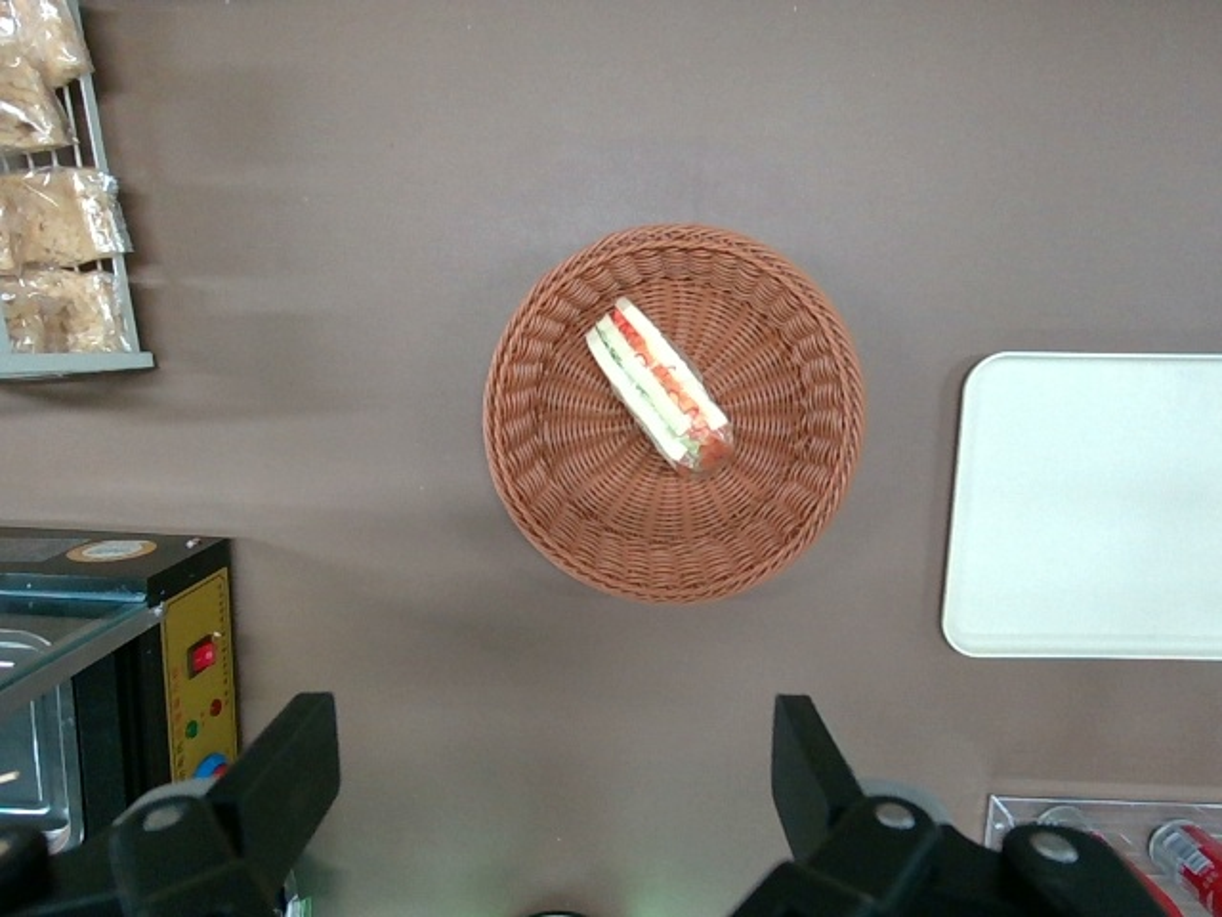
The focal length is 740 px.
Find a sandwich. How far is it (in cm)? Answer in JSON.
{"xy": [659, 388], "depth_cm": 52.4}
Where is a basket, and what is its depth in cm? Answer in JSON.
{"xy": [556, 480], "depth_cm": 62.2}
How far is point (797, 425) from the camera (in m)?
0.609
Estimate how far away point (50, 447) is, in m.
0.638
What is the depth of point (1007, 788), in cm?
67.7
